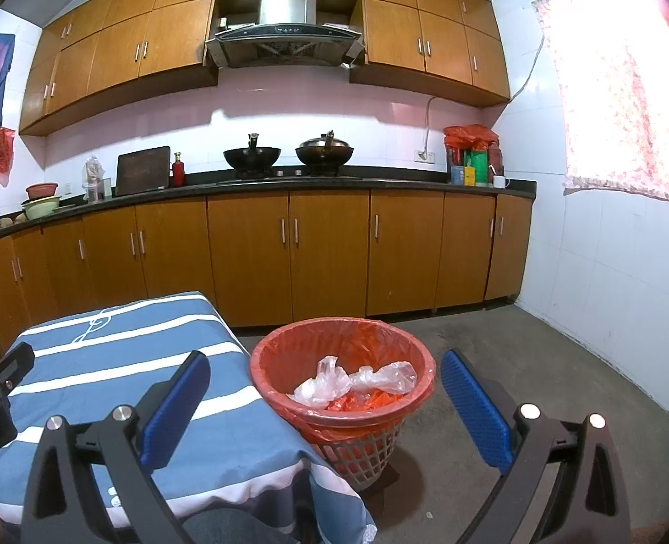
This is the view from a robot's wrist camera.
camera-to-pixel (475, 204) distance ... 1.39 m
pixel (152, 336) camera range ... 0.44 m
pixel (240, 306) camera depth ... 1.33 m
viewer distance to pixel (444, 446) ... 0.72 m
